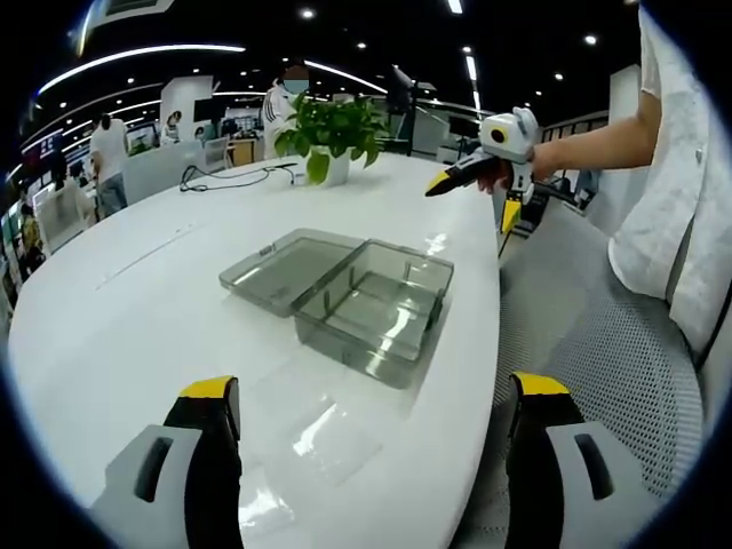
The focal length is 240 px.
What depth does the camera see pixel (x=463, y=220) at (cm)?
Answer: Around 56.4 centimeters.
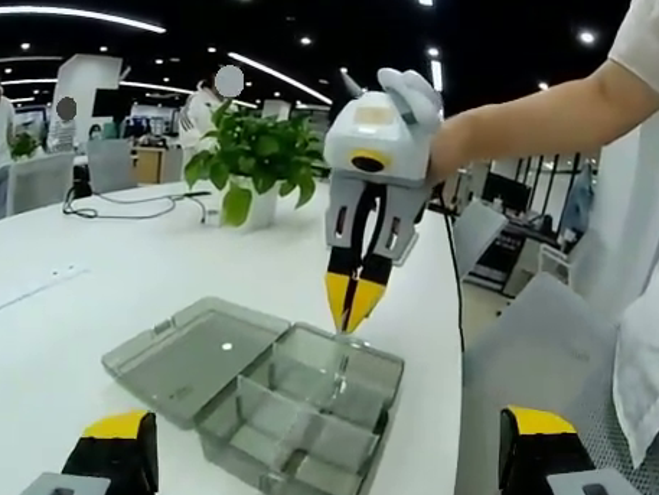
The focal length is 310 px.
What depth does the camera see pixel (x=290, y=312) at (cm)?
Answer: Around 39.5 centimeters.
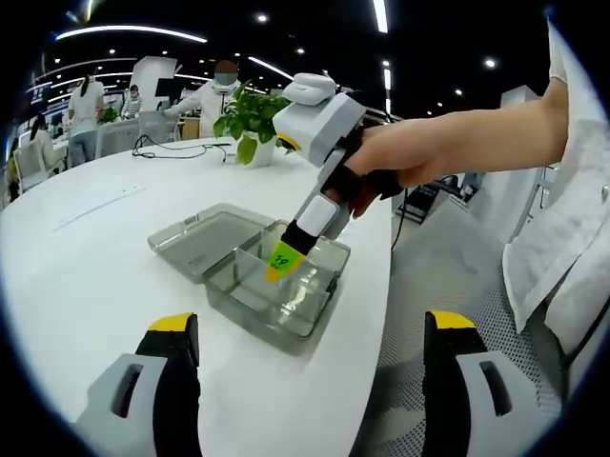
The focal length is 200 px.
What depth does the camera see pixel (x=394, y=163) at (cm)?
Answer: Around 14.3 centimeters.
